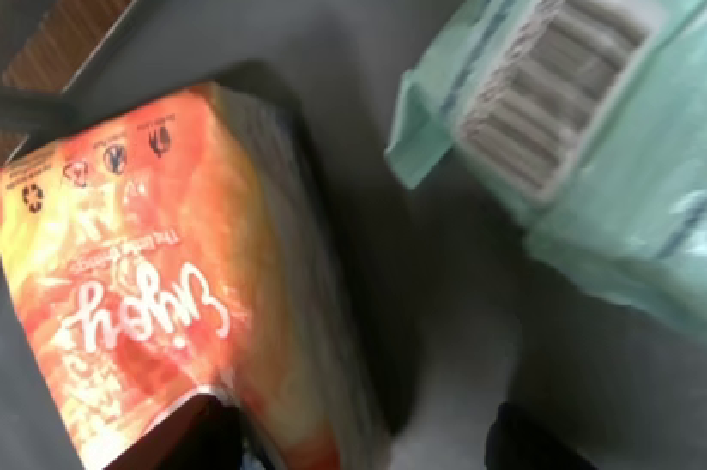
A pointer held at the orange tissue pack seen at (169,263) should indicate the green pack seen at (656,83). Which way in the image does it aim horizontally, left or right?
=> right
Looking from the camera, where would a wedge on the green pack seen at (656,83) stop it from drifting sideways into the orange tissue pack seen at (169,263), left or right?
=> left
